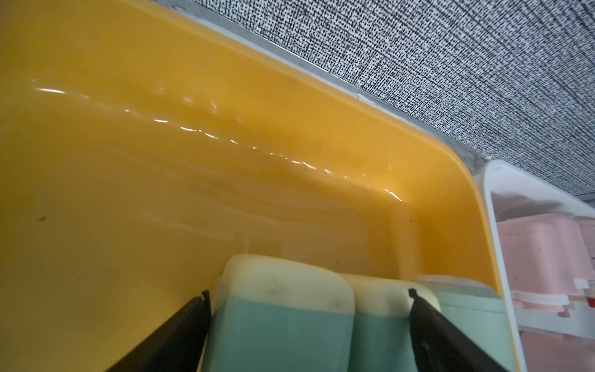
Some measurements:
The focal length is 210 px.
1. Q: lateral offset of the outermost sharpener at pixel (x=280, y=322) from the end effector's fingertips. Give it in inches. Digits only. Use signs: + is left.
0.3
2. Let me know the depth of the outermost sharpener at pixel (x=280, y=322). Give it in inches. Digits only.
3.0
